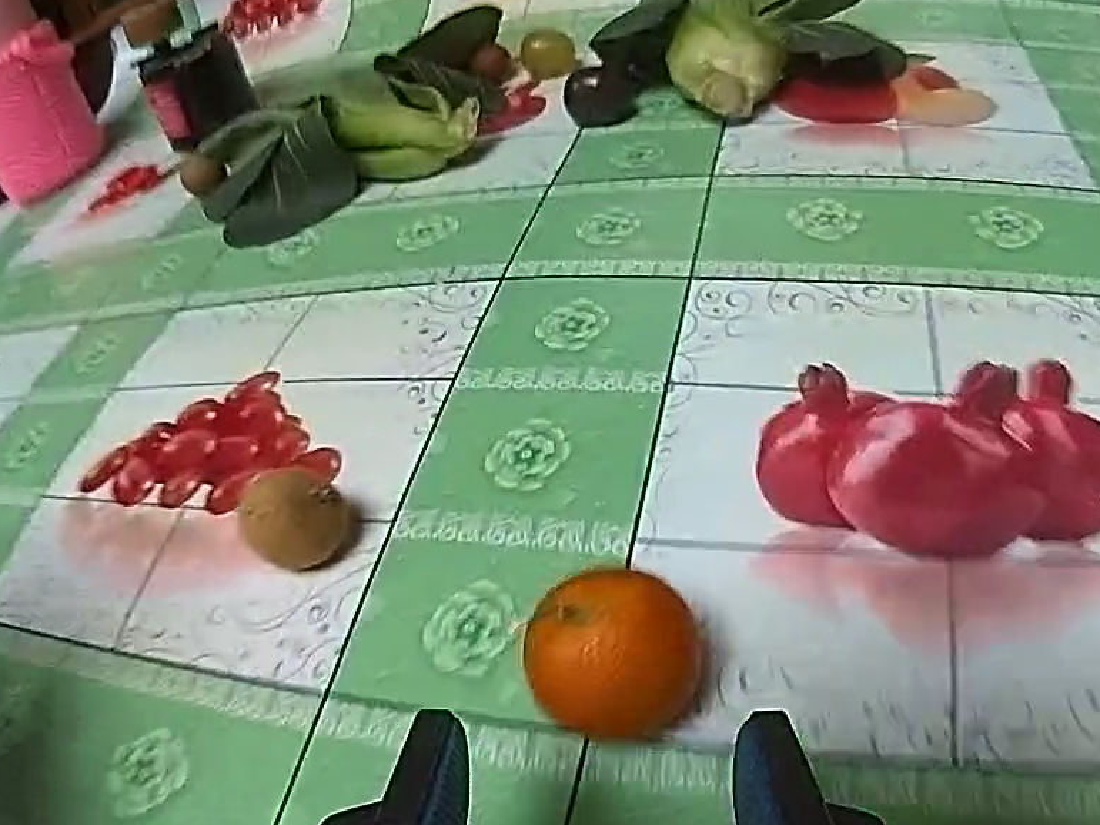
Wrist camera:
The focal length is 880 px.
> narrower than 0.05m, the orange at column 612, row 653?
Yes
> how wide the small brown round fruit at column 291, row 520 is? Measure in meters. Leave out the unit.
0.029
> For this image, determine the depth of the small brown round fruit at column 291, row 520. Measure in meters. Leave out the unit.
0.191
